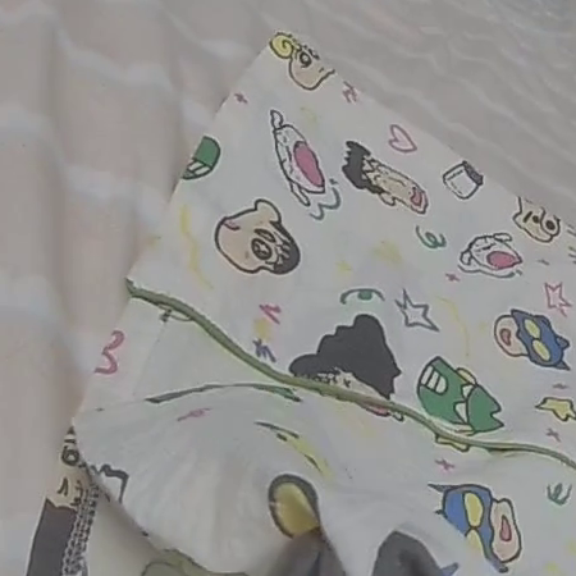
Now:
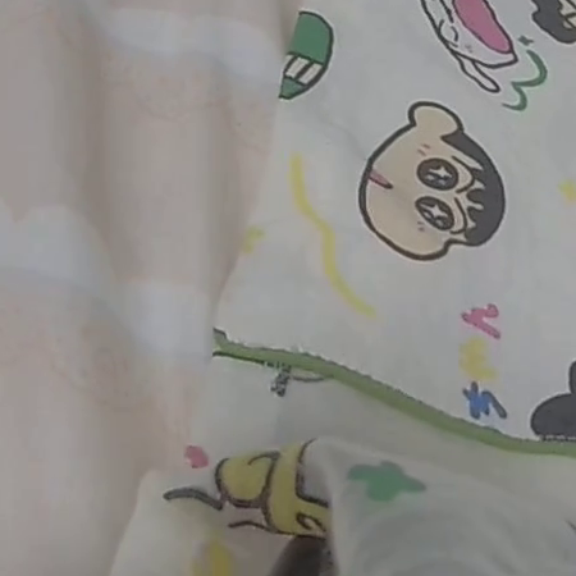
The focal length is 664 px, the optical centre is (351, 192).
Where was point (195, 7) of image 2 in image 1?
[122, 172]
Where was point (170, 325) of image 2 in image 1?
[95, 356]
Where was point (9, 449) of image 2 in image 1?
out of view
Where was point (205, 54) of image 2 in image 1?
[126, 203]
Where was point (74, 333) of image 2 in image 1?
[41, 349]
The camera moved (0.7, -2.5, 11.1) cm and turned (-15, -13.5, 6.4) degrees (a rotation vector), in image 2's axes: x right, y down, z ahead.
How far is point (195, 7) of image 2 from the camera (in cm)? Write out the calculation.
Same point in image 1: (122, 172)
Lens distortion: too large to triangulate
Estimated depth ≈ 18.3 cm
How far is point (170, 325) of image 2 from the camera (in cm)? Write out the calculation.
Same point in image 1: (95, 356)
Lens distortion: too large to triangulate
Estimated depth ≈ 13.8 cm
